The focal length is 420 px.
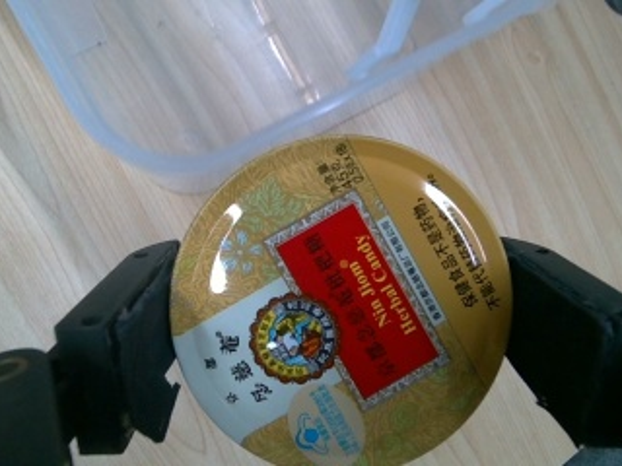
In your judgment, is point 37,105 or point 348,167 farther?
point 37,105

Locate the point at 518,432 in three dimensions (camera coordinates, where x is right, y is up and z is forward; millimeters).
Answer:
(131, -126, 269)

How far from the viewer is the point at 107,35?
0.706ft

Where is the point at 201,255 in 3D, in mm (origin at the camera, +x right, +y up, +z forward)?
(-21, -4, 80)

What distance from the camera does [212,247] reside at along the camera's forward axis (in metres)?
0.08

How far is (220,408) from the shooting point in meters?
0.08

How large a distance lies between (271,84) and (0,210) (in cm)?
15.2

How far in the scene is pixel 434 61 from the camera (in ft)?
0.86

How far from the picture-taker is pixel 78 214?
209 millimetres

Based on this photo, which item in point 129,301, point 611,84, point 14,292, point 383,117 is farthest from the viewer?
point 611,84

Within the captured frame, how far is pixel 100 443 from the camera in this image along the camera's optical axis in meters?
0.07

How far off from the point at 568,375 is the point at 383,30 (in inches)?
9.16

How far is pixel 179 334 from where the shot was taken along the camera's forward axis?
0.264ft

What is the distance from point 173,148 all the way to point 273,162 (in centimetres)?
15.9

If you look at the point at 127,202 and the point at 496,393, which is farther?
the point at 496,393

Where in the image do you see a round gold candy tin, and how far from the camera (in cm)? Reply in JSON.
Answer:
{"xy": [341, 301], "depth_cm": 8.1}

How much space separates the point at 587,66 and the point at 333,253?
30.2 centimetres

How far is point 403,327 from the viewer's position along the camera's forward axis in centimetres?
8.2
